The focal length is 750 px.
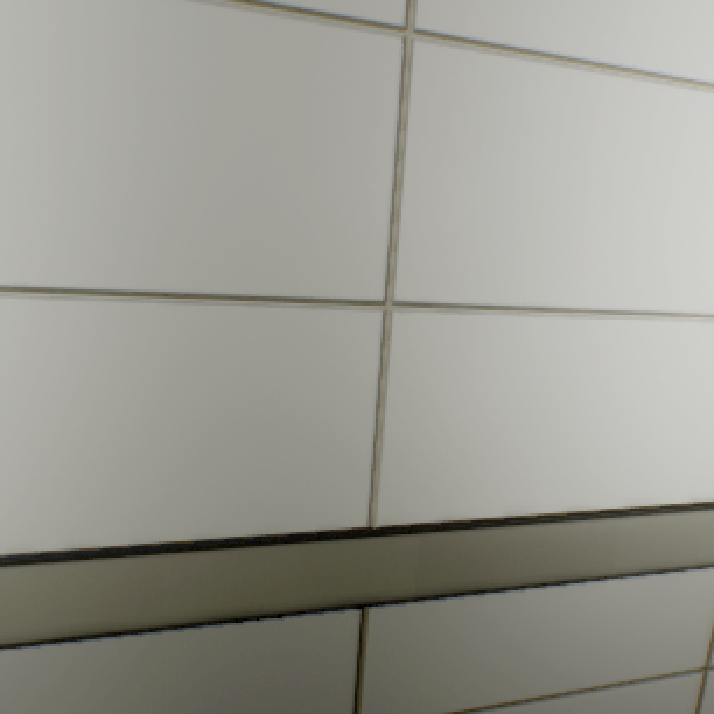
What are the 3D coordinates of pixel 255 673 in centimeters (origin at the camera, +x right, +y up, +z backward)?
(-21, -68, -163)

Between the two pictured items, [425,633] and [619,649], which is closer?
[425,633]

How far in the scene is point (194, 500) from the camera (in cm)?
151

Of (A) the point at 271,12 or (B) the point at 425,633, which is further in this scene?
(B) the point at 425,633

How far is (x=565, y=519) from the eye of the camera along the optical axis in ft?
5.41

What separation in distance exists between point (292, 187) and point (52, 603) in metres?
0.87

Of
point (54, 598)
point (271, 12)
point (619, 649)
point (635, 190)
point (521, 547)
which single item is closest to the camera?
point (271, 12)

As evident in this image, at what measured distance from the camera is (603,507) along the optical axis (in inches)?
68.0

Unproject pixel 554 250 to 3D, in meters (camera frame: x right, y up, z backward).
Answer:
(0.42, 0.22, -1.53)

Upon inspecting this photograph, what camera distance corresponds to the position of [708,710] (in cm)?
199

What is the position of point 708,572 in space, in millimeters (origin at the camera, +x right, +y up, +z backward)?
(940, -577, -1859)

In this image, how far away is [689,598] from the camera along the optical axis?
187 cm

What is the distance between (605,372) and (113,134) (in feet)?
3.56

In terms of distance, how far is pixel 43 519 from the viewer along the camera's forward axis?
145 centimetres

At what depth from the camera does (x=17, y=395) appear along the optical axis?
1.39m

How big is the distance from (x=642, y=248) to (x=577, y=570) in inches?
30.0

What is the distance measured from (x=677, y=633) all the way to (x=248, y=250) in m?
1.49

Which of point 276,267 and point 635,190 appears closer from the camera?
point 276,267

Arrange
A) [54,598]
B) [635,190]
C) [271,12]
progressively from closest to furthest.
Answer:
[271,12]
[54,598]
[635,190]

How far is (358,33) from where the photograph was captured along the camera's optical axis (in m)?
1.35

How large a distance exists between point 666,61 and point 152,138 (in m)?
1.01

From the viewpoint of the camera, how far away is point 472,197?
4.81 feet

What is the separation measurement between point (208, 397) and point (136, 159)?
0.44 metres
